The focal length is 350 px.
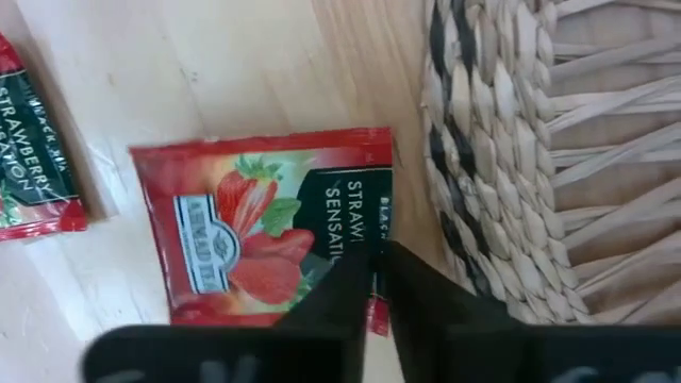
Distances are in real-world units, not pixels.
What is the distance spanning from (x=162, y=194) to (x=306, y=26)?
5.5 cm

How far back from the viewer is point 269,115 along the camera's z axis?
80 millimetres

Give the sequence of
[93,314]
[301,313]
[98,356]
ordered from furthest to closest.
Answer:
[93,314] → [301,313] → [98,356]

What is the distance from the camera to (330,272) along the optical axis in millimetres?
82

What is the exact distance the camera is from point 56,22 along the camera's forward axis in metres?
0.082

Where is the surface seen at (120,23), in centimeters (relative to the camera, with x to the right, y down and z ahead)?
(-5.1, -3.9, 7.9)

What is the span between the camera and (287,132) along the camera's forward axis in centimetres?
8.0

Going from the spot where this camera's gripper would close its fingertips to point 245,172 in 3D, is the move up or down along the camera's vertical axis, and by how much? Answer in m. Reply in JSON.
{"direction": "up", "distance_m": 0.024}

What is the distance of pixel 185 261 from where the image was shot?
93 mm

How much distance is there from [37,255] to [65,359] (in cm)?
4.1

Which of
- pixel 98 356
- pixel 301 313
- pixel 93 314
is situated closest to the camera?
pixel 98 356

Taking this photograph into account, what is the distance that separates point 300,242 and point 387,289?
2.8 centimetres

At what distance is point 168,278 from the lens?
0.096m

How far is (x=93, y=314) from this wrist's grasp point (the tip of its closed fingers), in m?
0.094

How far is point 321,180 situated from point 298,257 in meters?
0.022

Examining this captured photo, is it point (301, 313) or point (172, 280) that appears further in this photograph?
point (172, 280)

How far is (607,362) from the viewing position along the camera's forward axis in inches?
1.43

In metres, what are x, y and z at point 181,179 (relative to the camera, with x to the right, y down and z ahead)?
(-0.040, -0.004, 0.087)

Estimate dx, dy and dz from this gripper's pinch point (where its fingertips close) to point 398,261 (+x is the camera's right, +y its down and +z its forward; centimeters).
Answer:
(0.4, -0.1, -2.1)

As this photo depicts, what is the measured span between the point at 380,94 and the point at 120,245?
0.279 ft

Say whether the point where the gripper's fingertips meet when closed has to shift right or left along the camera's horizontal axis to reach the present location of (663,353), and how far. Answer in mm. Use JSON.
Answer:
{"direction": "right", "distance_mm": 23}

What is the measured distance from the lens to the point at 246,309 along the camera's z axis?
0.314ft

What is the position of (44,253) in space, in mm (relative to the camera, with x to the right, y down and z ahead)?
(-92, 19, 106)

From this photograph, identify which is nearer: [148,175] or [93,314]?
[148,175]

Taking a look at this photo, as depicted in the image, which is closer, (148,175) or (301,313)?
(301,313)

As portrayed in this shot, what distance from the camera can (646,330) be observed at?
35mm

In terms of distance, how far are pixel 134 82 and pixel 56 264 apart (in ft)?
0.219
